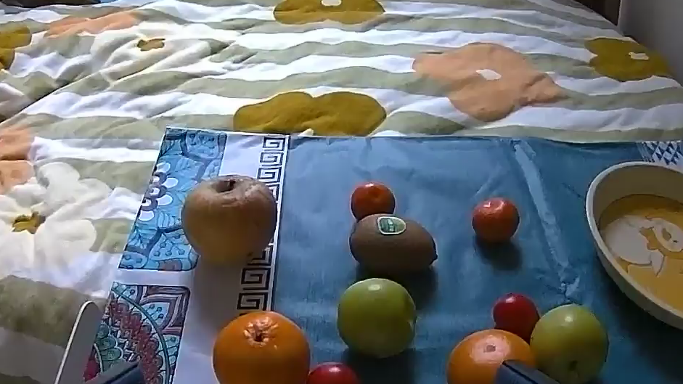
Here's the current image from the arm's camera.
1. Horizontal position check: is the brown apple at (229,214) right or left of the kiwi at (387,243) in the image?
left
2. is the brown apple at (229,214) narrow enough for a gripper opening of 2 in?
no
